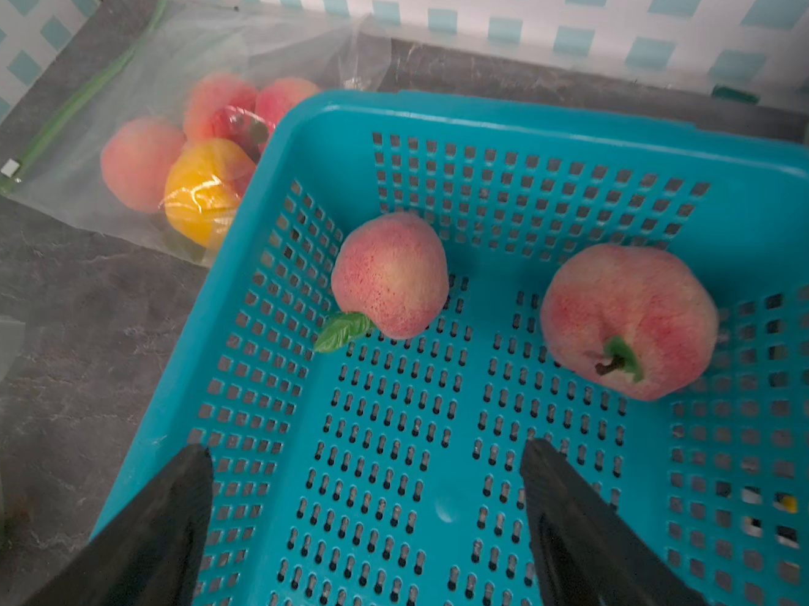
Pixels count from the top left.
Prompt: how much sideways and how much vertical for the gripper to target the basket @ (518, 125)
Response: 7.5 cm right; 4.6 cm up.

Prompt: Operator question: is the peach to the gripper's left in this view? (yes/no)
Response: No.

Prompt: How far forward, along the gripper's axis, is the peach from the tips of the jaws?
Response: 13.3 cm.

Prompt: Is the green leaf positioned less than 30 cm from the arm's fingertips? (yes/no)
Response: Yes.

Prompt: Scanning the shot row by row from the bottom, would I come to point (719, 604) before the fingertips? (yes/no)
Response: Yes.

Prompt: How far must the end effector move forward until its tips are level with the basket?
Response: 14.6 cm.

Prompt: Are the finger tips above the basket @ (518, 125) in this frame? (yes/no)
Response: No.

